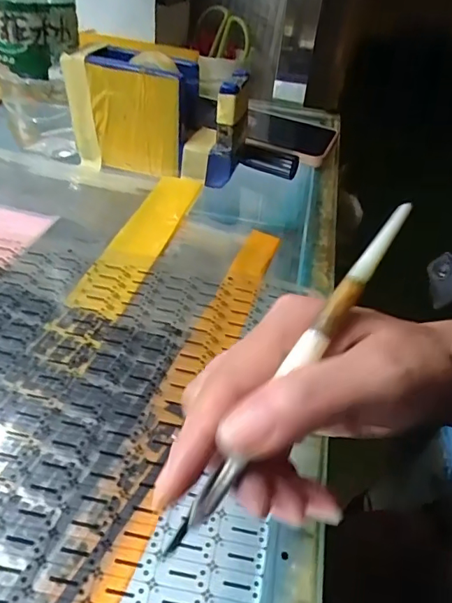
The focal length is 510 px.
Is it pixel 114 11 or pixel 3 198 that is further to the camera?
pixel 114 11

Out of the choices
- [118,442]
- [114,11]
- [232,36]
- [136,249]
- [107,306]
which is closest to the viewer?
[118,442]

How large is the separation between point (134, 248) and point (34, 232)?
0.07 metres

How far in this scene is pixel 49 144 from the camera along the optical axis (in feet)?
1.43

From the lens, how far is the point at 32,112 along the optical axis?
0.42 meters

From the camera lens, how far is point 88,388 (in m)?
0.24

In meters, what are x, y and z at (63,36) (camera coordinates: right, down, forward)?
(-0.118, -0.193, 0.377)

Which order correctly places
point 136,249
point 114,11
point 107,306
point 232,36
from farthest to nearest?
point 232,36 > point 114,11 > point 136,249 > point 107,306

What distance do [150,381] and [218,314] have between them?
0.198 feet

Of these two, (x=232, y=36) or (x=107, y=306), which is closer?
(x=107, y=306)

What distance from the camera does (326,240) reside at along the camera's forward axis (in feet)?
1.23

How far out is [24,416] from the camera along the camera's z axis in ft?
0.73

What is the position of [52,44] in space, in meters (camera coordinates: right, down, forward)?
(-0.125, -0.185, 0.373)

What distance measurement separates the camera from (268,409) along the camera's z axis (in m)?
0.16

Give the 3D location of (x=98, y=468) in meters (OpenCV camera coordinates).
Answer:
(-0.052, 0.069, 0.209)

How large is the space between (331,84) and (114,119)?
402 mm

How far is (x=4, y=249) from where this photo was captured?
1.024 feet

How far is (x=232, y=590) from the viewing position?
0.18m

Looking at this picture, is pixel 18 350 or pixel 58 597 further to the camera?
pixel 18 350

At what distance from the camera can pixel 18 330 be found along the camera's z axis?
26.1 cm

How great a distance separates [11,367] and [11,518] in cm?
7.4

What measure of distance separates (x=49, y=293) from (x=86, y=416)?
8.9 centimetres

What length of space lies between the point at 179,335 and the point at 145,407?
49 millimetres
